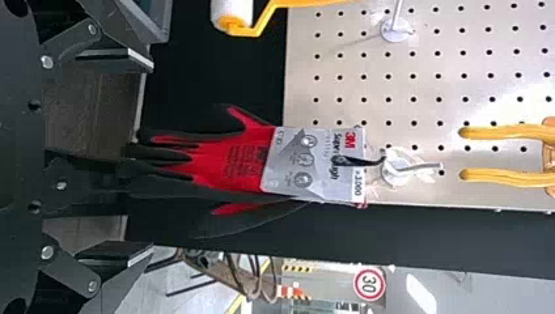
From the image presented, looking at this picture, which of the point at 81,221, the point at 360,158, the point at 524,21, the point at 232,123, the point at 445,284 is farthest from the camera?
the point at 445,284

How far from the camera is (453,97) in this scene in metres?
0.33

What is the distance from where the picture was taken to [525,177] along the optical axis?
0.750ft

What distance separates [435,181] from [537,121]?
0.13m

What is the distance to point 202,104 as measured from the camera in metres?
0.44

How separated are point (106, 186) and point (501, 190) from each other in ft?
1.65

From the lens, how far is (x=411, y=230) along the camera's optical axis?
1.186 ft

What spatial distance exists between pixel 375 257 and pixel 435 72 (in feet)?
0.79

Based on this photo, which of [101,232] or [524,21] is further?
[101,232]

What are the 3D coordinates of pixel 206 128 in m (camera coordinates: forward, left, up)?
(0.308, 0.082, 0.029)

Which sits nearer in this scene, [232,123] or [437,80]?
[232,123]

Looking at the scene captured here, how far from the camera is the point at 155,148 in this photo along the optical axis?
0.27 meters

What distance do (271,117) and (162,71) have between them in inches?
8.15

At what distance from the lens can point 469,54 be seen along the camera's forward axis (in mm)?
335

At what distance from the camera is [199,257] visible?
1.38 meters

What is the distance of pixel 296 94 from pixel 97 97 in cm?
28.3

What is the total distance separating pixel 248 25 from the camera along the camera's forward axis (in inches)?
11.37

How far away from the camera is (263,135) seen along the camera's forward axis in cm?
28.0

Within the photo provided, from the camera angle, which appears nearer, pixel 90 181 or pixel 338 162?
pixel 338 162

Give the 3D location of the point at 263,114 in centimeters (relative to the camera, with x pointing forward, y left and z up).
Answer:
(41.7, 2.7, 6.0)

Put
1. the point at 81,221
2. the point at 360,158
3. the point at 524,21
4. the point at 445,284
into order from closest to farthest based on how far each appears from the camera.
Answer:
the point at 360,158 → the point at 524,21 → the point at 81,221 → the point at 445,284

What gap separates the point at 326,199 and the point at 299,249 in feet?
0.59

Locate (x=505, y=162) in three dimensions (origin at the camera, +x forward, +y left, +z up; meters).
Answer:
(0.313, -0.249, -0.008)
